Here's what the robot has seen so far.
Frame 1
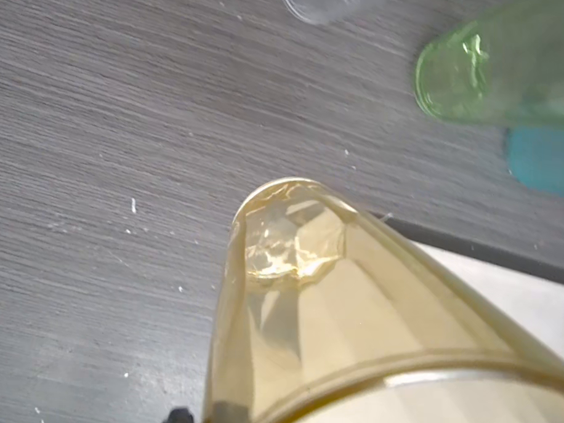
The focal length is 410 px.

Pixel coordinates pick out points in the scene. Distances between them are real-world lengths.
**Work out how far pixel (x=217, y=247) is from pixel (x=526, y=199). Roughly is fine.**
Around 25 cm

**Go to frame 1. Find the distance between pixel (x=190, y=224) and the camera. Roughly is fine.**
Around 29 cm

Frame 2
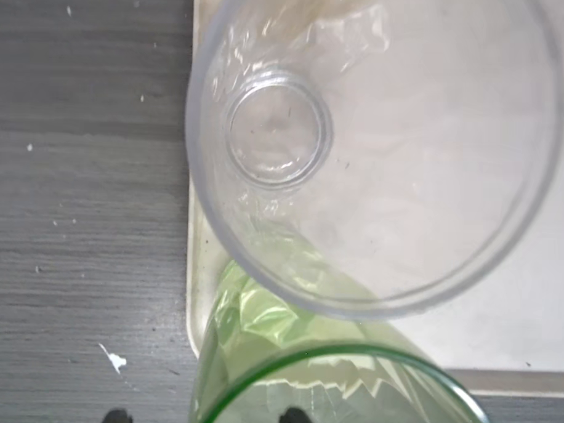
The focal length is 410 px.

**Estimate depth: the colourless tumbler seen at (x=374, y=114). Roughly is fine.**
Around 24 cm

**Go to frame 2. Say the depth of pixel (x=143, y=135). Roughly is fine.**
Around 22 cm

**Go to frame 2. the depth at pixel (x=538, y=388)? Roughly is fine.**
Around 28 cm

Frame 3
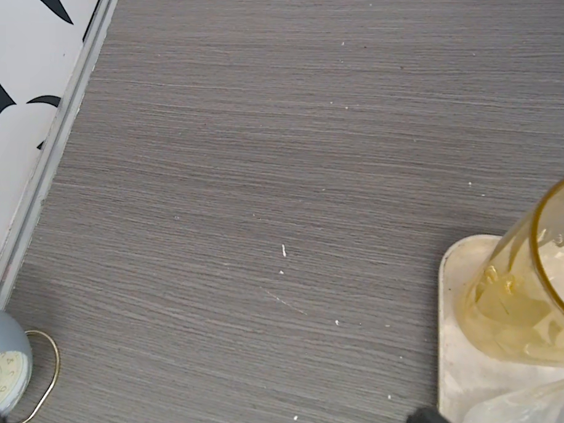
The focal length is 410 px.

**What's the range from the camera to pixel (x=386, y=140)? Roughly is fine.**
Around 40 cm

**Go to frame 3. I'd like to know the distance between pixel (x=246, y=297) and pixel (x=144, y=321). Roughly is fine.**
Around 9 cm

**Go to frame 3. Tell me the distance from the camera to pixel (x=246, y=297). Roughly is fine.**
Around 34 cm

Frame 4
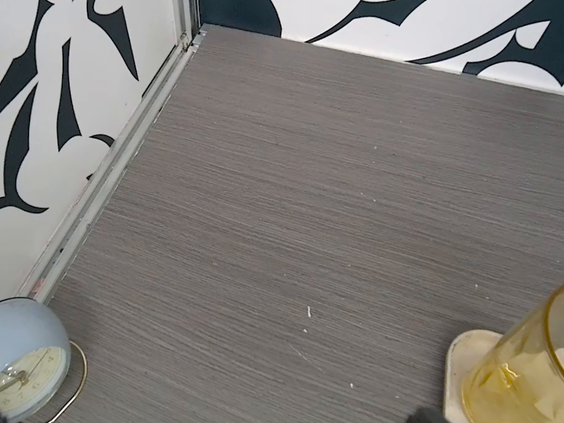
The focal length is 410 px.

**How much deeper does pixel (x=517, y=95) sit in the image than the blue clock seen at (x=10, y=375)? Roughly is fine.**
Around 33 cm

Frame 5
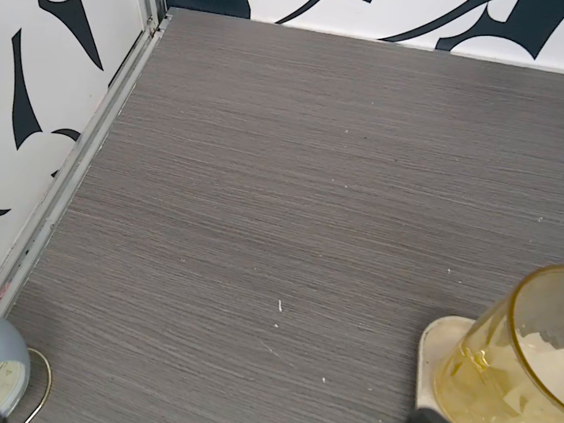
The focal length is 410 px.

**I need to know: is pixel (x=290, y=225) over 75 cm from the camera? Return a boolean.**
False

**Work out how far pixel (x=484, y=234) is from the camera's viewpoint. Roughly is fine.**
Around 45 cm

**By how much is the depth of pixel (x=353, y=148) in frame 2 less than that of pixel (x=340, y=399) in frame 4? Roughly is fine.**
12 cm

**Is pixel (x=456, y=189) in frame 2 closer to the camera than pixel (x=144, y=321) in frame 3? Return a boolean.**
True

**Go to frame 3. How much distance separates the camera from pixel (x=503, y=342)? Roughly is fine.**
Around 29 cm

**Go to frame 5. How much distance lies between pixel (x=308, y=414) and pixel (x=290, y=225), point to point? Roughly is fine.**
Around 16 cm

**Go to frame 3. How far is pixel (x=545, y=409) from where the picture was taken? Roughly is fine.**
Around 20 cm

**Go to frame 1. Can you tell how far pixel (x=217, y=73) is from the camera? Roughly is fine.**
Around 28 cm

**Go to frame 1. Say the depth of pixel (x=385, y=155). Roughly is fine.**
Around 33 cm

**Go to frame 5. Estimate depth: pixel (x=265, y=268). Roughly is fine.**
Around 40 cm

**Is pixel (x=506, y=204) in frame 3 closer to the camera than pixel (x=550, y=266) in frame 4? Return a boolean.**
True

